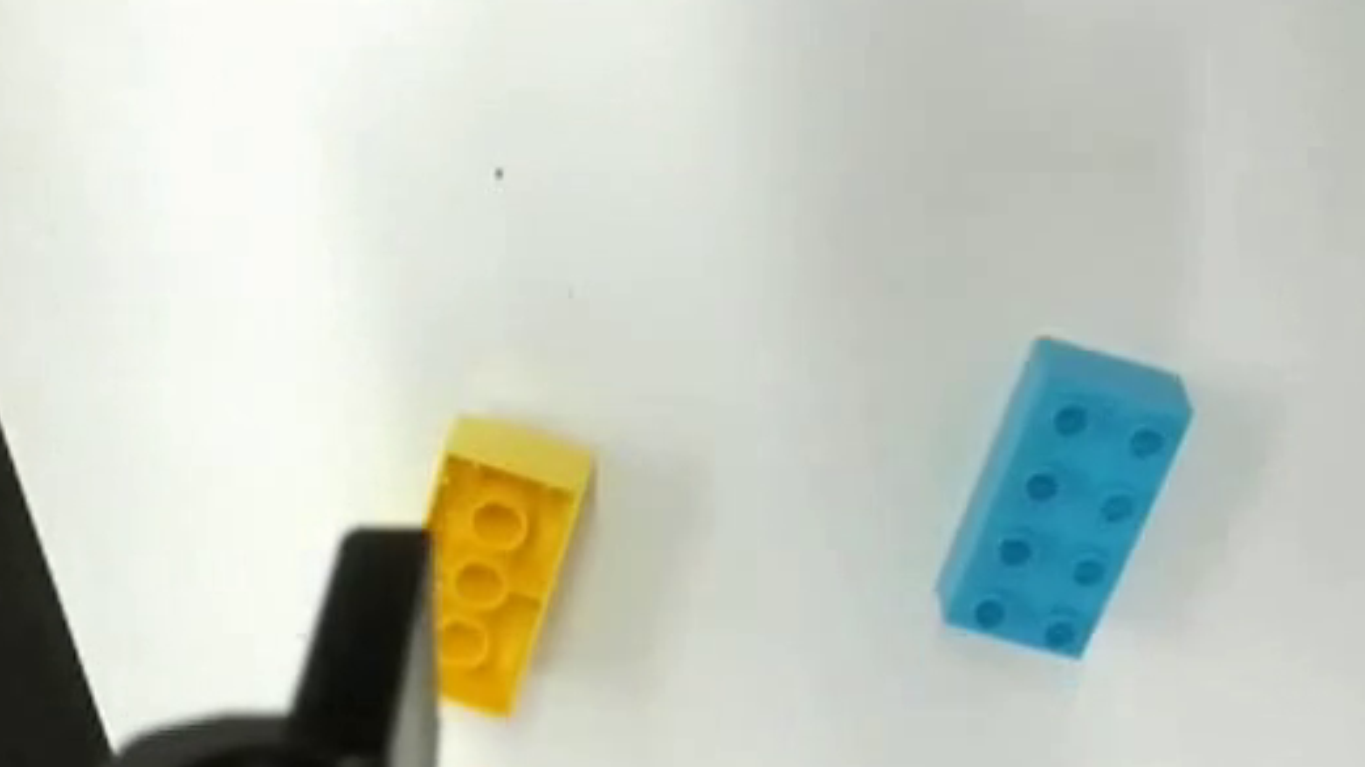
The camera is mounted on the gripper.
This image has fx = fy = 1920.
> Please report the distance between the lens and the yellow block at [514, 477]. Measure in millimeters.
Approx. 418 millimeters.
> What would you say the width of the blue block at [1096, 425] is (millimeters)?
Approx. 35 millimeters.
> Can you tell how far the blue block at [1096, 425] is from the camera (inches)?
Approx. 15.5 inches.
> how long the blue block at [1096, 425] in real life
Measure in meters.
Approx. 0.064 meters.
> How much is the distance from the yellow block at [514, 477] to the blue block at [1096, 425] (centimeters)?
Approx. 12.3 centimeters.
